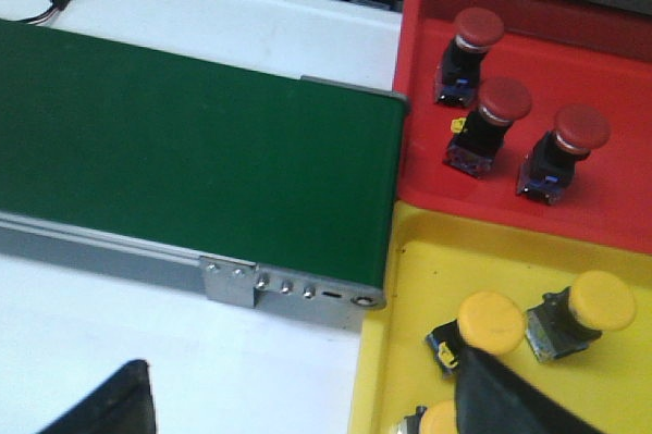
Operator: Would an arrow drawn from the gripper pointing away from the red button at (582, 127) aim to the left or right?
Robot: Left.
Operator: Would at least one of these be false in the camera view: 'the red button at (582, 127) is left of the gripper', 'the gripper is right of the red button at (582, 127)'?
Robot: Yes.
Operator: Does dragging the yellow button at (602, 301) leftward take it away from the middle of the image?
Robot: No.
